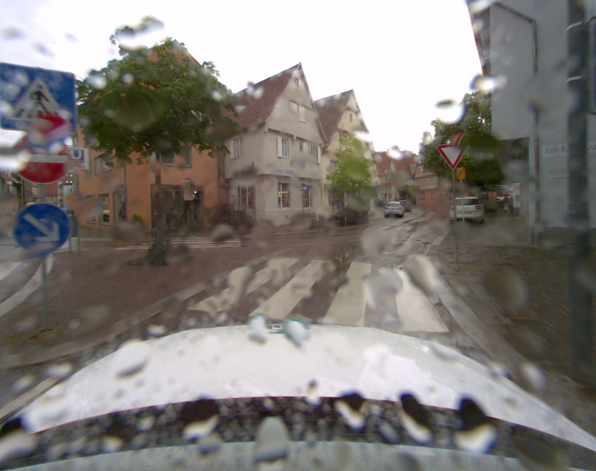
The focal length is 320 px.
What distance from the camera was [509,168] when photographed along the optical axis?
21.0m

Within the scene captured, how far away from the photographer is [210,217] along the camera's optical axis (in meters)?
21.9

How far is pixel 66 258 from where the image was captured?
30.7 feet

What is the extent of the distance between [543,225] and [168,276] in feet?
36.2

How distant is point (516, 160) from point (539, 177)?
580 centimetres

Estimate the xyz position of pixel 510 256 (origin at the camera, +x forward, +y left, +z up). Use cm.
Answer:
(880, -550, -50)

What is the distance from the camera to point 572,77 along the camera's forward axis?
9.40 feet

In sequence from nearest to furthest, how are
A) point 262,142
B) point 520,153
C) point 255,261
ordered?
point 255,261 → point 520,153 → point 262,142

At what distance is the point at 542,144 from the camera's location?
33.1ft

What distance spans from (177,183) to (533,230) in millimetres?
18145

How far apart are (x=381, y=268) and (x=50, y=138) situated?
6.88m

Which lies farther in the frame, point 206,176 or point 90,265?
point 206,176

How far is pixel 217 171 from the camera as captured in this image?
72.1ft

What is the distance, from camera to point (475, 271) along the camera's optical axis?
716cm

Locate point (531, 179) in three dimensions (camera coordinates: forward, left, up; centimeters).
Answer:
(1035, -727, 176)

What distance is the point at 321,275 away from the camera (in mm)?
7125

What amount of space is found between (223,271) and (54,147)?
4320 millimetres

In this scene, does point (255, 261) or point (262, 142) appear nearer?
point (255, 261)

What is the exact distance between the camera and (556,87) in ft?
9.56

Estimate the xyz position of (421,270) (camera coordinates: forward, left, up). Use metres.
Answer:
(7.76, -2.85, -0.77)

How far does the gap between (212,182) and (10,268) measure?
1470 centimetres

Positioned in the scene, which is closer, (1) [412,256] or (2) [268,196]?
(1) [412,256]

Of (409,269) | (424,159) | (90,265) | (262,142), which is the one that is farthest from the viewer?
(262,142)
